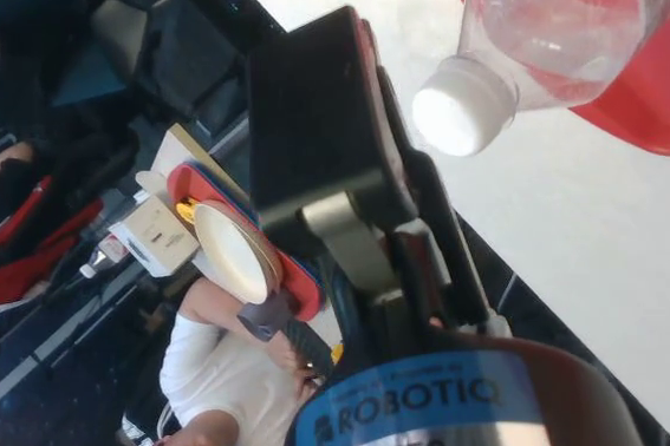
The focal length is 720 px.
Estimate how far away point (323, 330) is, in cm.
150.6
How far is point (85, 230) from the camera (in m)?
2.914
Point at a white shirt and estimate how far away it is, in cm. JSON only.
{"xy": [223, 385], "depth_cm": 194.9}
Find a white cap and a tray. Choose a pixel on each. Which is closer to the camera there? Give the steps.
White cap: pixel (455, 106), depth ≈ 24.7 cm
Tray: pixel (649, 102), depth ≈ 46.7 cm
Comparison: 24.7 < 46.7
Closer to the camera: white cap
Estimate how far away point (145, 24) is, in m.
2.148
